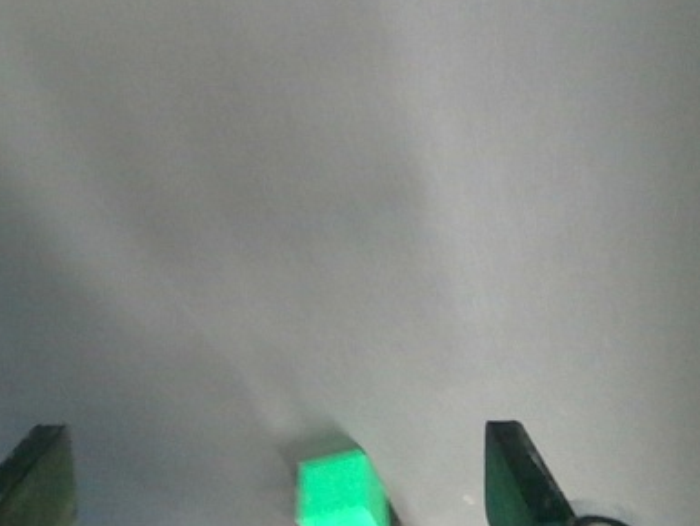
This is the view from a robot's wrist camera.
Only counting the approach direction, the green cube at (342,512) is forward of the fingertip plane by 0.162m.
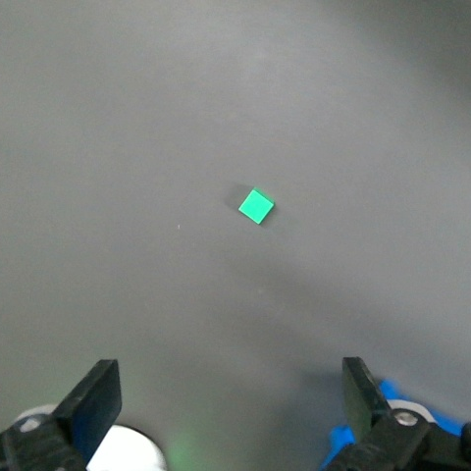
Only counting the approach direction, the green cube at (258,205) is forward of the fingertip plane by 0.370m.
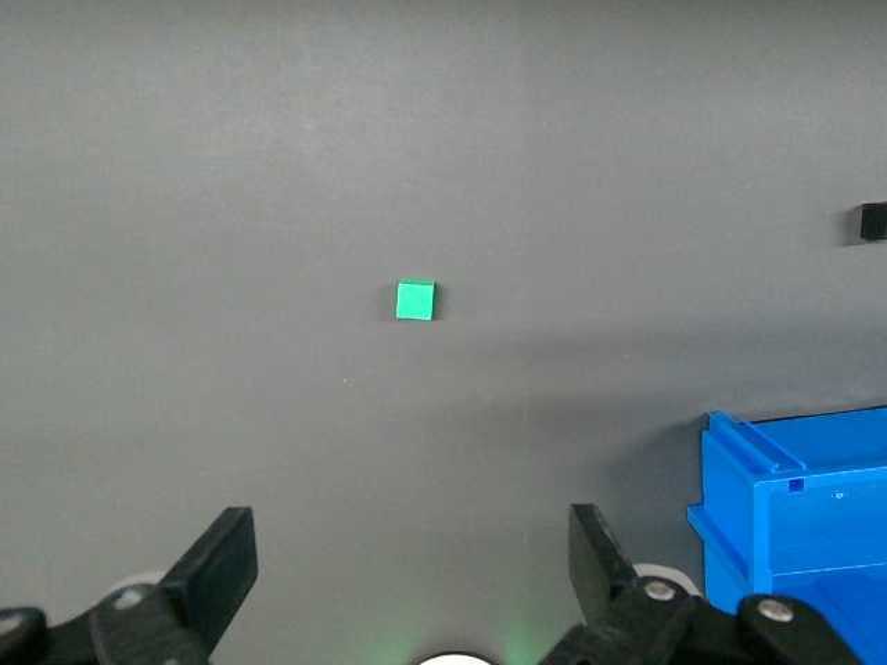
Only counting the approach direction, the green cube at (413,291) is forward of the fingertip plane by 0.380m.
